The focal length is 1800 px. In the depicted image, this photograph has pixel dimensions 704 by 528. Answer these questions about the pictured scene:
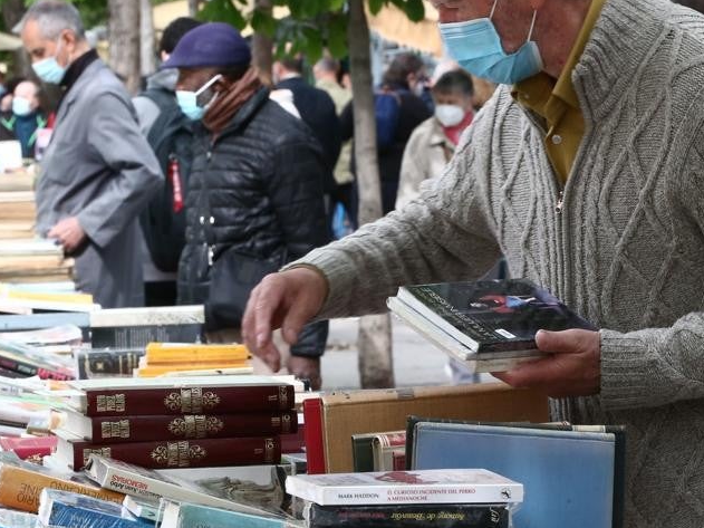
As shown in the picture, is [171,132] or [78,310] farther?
[171,132]

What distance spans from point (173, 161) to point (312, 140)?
1.46m

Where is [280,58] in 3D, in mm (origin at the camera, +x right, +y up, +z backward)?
(-403, 1160, -10174)

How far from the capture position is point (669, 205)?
310 cm

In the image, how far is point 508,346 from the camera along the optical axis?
9.55 feet

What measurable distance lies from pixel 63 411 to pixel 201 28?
177 inches

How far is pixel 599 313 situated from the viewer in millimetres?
3217

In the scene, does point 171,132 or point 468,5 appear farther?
point 171,132

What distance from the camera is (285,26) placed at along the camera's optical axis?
10.5 meters

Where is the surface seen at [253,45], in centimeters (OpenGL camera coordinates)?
(-73, 163, -1342)

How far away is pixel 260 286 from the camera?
352 cm

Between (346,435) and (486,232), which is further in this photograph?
(486,232)

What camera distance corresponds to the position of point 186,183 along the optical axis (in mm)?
8429

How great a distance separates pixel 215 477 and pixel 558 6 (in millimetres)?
1048

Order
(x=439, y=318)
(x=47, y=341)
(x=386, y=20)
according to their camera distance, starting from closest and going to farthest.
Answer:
(x=439, y=318)
(x=47, y=341)
(x=386, y=20)

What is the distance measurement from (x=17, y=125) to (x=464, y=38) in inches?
583

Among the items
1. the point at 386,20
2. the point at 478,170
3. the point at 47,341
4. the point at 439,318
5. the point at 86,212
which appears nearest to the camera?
the point at 439,318

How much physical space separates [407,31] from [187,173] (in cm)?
842

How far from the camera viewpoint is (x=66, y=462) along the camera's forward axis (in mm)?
3373

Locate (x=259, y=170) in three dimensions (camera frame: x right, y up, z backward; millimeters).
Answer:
(-389, 395, -7600)

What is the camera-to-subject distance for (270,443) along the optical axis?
10.9 feet

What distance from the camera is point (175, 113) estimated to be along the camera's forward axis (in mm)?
9179

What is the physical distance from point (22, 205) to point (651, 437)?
5531 millimetres
